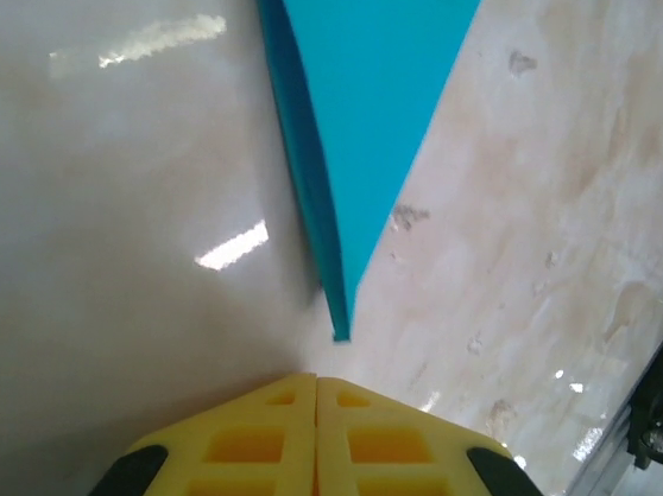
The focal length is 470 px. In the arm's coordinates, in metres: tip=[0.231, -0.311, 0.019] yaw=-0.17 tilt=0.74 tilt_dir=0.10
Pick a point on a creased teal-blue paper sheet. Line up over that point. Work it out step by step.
Creased teal-blue paper sheet: at (330, 17)
Spot straight below the gripper: (303, 388)
Error right in the picture: about 0.006 m
Error up in the picture: about 0.072 m
Picture right, in the arm's axes = (cos(yaw), sin(yaw)) = (cos(-0.17), sin(-0.17)) = (0.986, -0.169)
Picture up, in the arm's axes = (-sin(yaw), cos(yaw)) = (0.169, 0.986)
Move = error right * picture right + error up * picture up = 0.006 * (0.986, -0.169) + 0.072 * (0.169, 0.986) = (0.018, 0.070) m
New position = tip + move = (0.231, -0.311) + (0.018, 0.070) = (0.249, -0.241) m
Length of the move = sqrt(0.018^2 + 0.070^2) = 0.072 m
Lined up already (within 0.02 m)? 0.072 >= 0.02, so no
